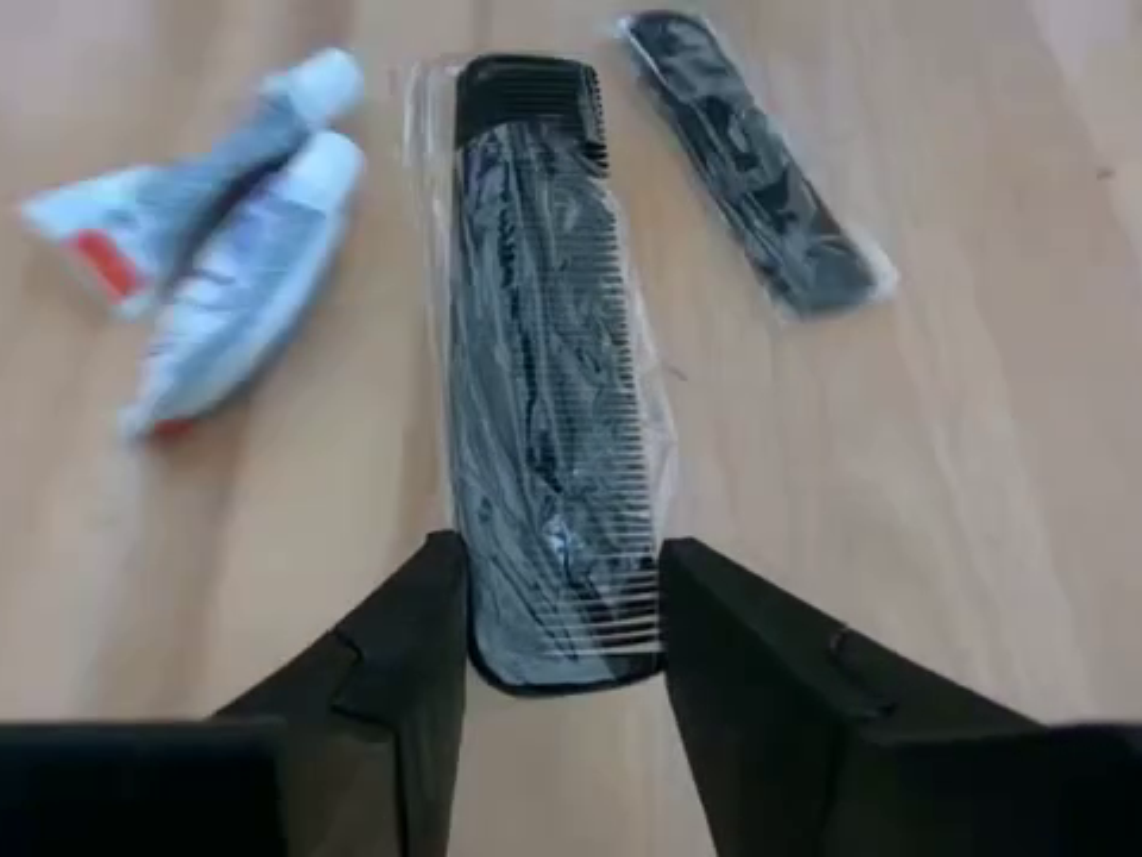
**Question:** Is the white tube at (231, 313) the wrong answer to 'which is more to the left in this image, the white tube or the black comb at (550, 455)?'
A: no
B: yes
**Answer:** A

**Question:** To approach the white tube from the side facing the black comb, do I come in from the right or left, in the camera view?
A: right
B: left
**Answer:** A

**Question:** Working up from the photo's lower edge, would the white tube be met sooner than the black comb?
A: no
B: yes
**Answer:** A

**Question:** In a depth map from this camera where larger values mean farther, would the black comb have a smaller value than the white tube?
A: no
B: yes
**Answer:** B

